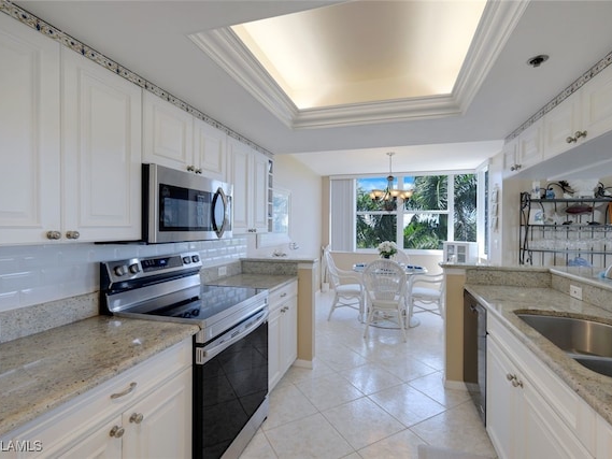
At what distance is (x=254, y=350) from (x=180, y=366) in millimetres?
642

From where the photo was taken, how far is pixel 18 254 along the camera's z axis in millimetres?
1310

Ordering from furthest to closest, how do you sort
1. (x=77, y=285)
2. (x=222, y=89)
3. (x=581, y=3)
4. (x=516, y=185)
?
(x=516, y=185)
(x=222, y=89)
(x=77, y=285)
(x=581, y=3)

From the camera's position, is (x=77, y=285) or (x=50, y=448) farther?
(x=77, y=285)

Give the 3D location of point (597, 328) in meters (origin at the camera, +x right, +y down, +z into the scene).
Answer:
(1.50, 0.51, 1.50)

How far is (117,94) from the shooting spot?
5.01 ft

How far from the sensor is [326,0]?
120 centimetres

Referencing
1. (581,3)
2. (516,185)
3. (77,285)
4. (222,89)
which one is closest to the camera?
(581,3)

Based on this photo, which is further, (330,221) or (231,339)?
(330,221)

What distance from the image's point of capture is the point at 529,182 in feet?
12.2

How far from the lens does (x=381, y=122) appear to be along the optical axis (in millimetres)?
2392

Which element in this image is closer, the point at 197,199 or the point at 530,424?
the point at 530,424

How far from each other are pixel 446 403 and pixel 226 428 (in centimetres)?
169

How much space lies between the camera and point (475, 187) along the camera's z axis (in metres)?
5.64

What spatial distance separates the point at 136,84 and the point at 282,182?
275cm

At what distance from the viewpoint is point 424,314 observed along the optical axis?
4708mm

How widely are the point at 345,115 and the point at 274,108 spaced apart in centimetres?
59

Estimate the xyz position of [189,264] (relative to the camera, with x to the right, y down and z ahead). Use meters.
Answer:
(-0.86, 0.26, 2.24)

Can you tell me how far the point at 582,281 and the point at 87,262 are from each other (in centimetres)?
289

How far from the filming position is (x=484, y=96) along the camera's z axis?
6.28 ft

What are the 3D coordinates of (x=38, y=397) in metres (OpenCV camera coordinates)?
(-0.74, 0.46, 0.84)

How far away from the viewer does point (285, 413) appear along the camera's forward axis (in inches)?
86.5

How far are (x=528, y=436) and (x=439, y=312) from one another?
3327 millimetres
